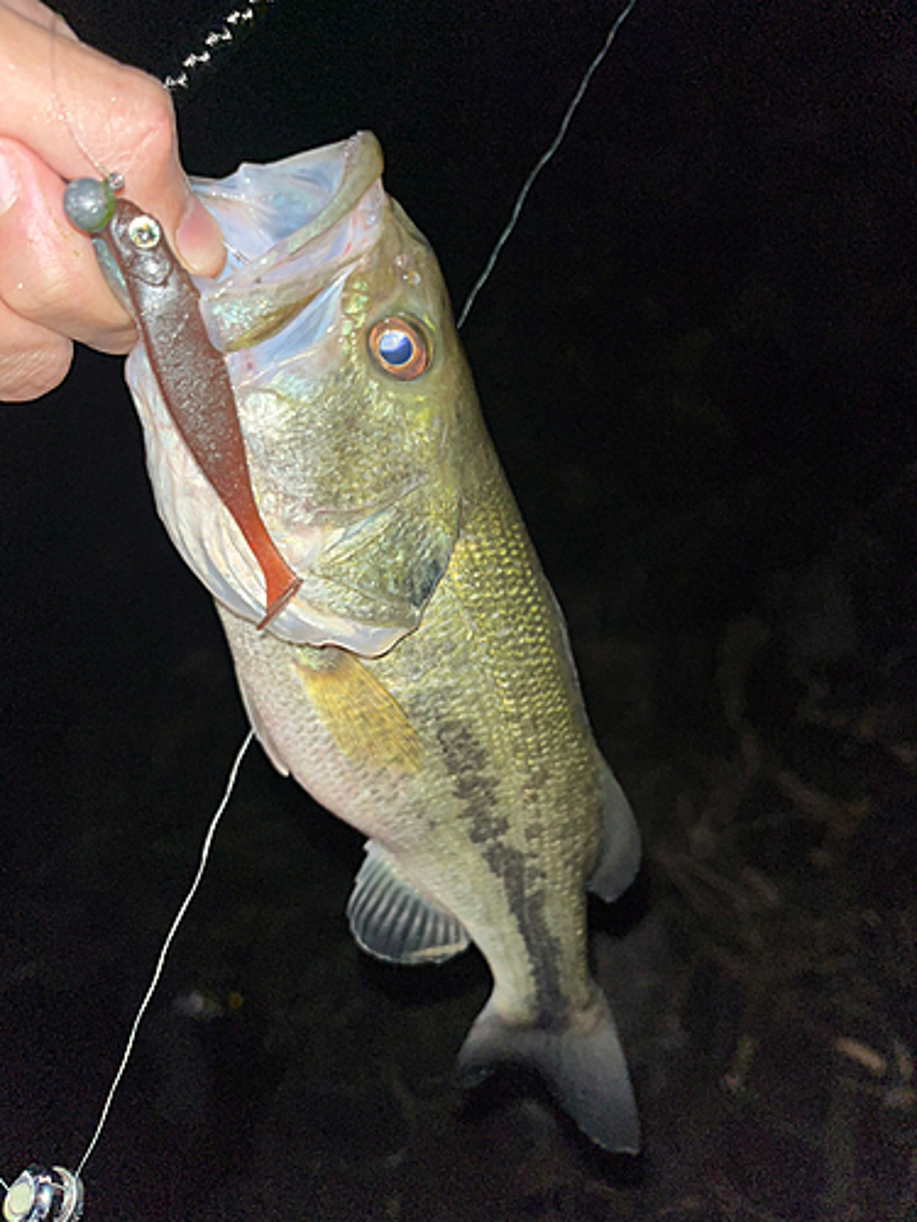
What distance separates the soft plastic worm lure from the camera? [cm] Round it. Write numbers in words. seventeen centimetres
Out of point (336, 338) and point (482, 553), which one is the farther away? point (482, 553)
Estimate the camera's range to point (262, 707). [cm] Round it. Write numbers in words. twenty-five centimetres
Camera distance of point (429, 516)? [cm] Round it. Write numbers in words. twenty-two centimetres
Tell me how far it is between the soft plastic worm lure seen at (182, 362) and point (262, 707). [cm] Round it. Write numbers in words. ten centimetres
What is the distance between point (429, 516) and point (336, 338), measured point to point? [cm] Round it. Write numbers in words. five centimetres
